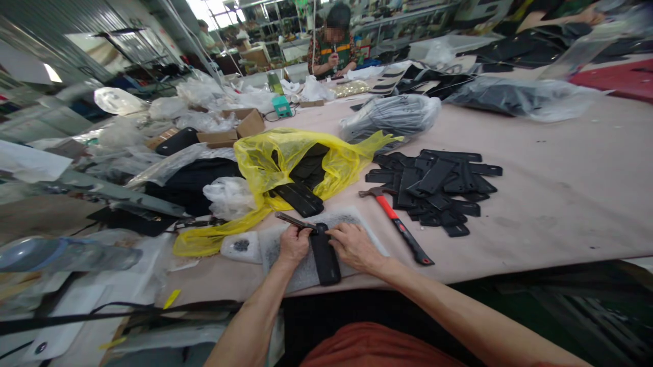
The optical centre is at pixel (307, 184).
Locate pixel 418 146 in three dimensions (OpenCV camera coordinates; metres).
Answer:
(0.439, -0.200, 0.634)

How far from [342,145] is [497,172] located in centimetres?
50.1

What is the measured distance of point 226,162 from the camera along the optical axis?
0.602 m

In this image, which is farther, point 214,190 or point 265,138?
point 265,138

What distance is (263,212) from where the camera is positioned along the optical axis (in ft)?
1.711

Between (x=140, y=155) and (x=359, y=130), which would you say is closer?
(x=359, y=130)

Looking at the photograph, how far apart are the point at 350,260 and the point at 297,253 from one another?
0.378 ft

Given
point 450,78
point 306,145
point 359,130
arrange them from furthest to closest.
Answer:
1. point 450,78
2. point 359,130
3. point 306,145

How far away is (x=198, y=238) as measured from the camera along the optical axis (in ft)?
1.567

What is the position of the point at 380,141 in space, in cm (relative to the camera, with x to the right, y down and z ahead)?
(21.4, -17.0, 47.7)

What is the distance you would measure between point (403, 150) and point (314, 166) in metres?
0.363

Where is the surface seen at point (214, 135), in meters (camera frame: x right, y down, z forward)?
(-0.444, -0.307, 0.758)

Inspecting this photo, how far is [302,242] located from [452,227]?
0.401m

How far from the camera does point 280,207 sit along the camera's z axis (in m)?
0.539

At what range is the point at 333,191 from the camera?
0.532 metres

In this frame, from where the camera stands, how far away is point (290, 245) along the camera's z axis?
0.362m

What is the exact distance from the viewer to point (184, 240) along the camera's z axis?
0.462m

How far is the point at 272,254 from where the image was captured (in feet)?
1.382

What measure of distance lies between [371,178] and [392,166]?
0.100 meters

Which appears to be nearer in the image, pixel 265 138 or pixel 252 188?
pixel 252 188

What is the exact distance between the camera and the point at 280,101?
949 mm

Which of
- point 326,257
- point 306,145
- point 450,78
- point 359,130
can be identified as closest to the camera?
point 326,257

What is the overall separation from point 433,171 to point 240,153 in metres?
0.625
